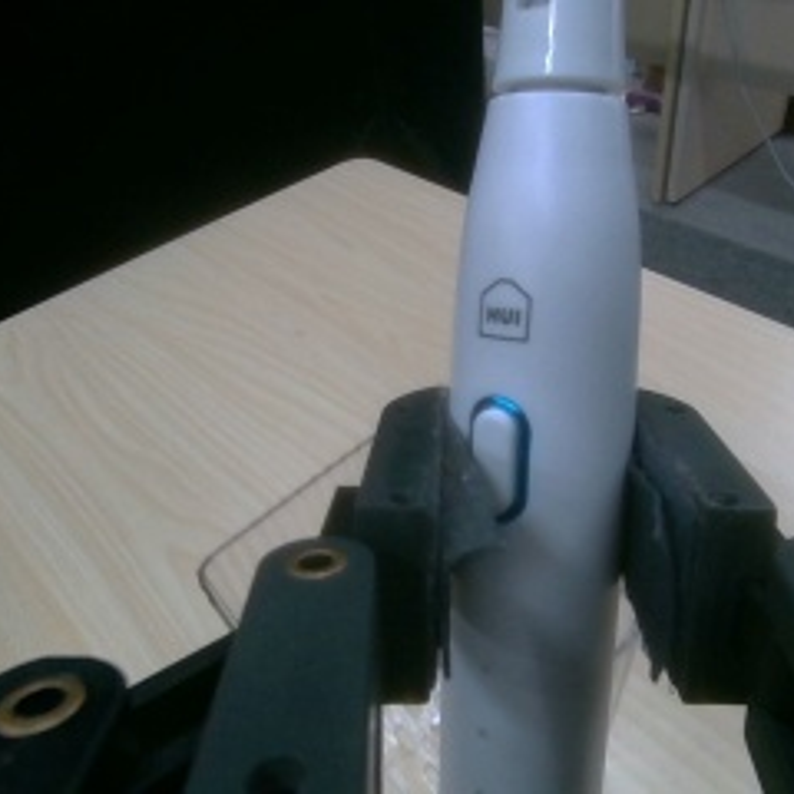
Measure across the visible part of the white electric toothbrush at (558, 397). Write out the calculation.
Physical size ≈ 2.3 cm
Opposite edges: (451, 393), (632, 401)
Size in pixels = √((632 − 451)² + (401 − 393)²) = 181 px
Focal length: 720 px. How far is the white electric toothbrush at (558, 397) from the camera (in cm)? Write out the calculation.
Depth = focal length × physical size ÷ size in pixels = 720 × 2.3 ÷ 181 = 9.1 cm
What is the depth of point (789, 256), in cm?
161.7
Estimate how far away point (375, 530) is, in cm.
7.2
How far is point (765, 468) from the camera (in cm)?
36.9
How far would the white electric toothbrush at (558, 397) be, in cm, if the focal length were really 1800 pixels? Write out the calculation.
Depth = focal length × physical size ÷ size in pixels = 1800 × 2.3 ÷ 181 = 22.9 cm
